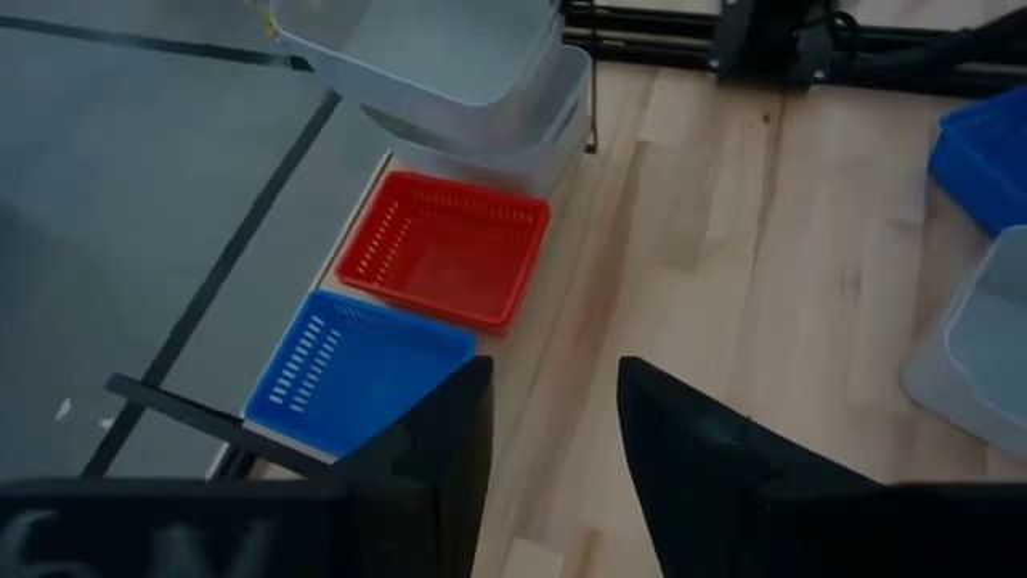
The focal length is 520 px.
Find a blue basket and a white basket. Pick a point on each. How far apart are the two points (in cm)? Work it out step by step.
Blue basket: pixel (365, 355), depth ≈ 45.2 cm
White basket: pixel (989, 336), depth ≈ 42.3 cm
Difference across the image ≈ 52.1 cm
Depth difference = 45.2 − 42.3 = 2.9 cm
Straight-line distance = √(difference across the image² + depth difference²) = √(52.1² + 2.9²) = 52.2 cm
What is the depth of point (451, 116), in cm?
38.6
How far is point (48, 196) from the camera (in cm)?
183.2
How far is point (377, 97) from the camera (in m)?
0.406
